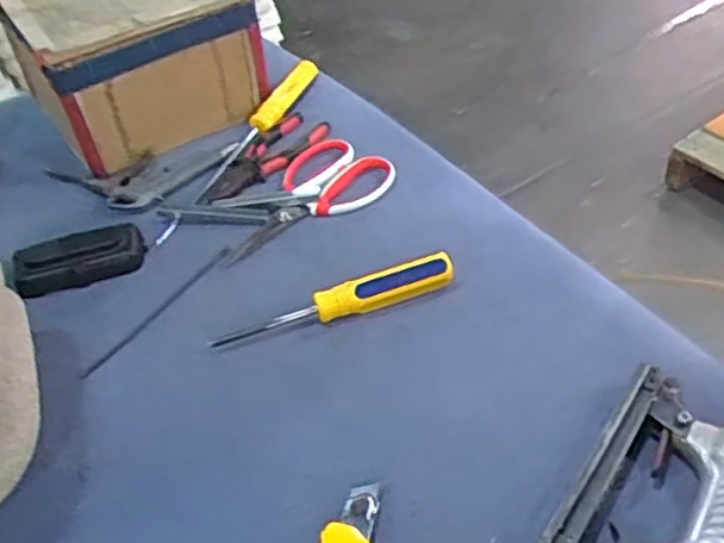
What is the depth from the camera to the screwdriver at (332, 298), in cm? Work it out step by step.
Opposite edges: (208, 344), (453, 266)
Real size across the view ≈ 20.0 cm
Size in the image = √((453 - 208)² + (344 - 266)²) = 257 px
Focal length ≈ 740 px
Depth = focal length · real size / size in the image = 740 · 20.0 / 257 = 57.6 cm
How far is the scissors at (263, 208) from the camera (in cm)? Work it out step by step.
Opposite edges: (160, 214), (395, 168)
Real size across the view ≈ 22.3 cm
Size in the image = √((395 - 160)² + (214 - 168)²) = 239 px
Depth = focal length · real size / size in the image = 740 · 22.3 / 239 = 69.0 cm
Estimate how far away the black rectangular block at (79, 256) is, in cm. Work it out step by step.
Opposite edges: (12, 276), (145, 242)
Real size across the view ≈ 11.9 cm
Size in the image = √((145 - 12)² + (276 - 242)²) = 137 px
Depth = focal length · real size / size in the image = 740 · 11.9 / 137 = 64.3 cm
